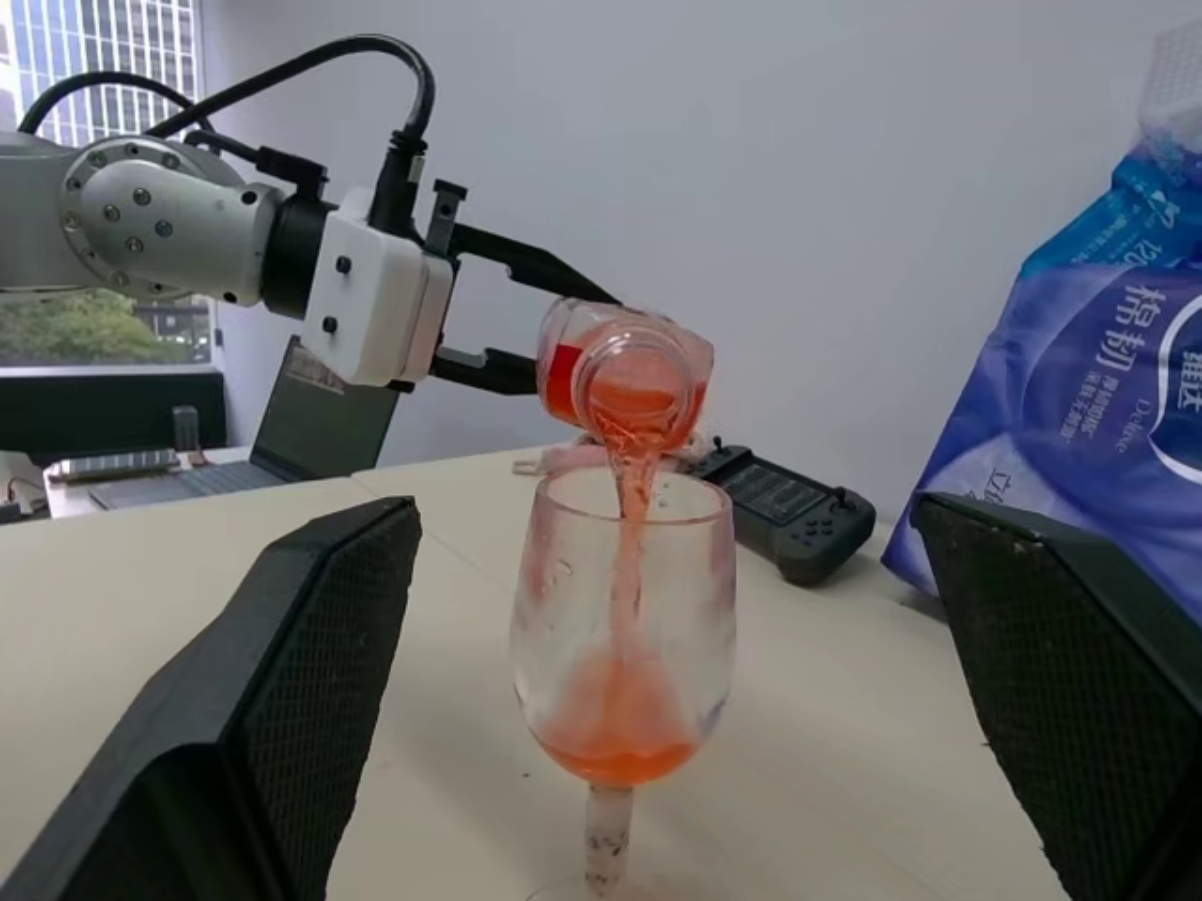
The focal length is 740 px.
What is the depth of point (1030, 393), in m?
0.503
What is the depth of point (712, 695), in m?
0.234
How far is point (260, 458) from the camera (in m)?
1.081
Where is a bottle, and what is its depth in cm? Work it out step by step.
Pixel: (624, 374)
Edges: (608, 445), (634, 311)
Apparent size = √((634 - 608)² + (445 - 311)²) = 136 px
Real size ≈ 4.0 cm
Distance = focal length · real size / apparent size = 740 · 4.0 / 136 = 21.8 cm
